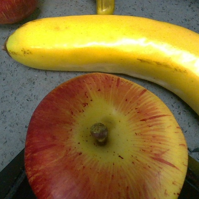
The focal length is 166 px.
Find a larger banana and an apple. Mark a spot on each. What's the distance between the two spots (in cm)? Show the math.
Larger banana: at (114, 45), depth ≈ 11.1 cm
Apple: at (106, 141), depth ≈ 6.7 cm
Gap across the image ≈ 5.5 cm
Depth gap = 11.1 - 6.7 = 4.4 cm
Distance = √(gap across the image² + depth gap²) = √(5.5² + 4.4²) = 7.0 cm
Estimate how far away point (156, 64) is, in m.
0.11
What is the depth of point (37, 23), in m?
0.13
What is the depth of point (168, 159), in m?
0.06
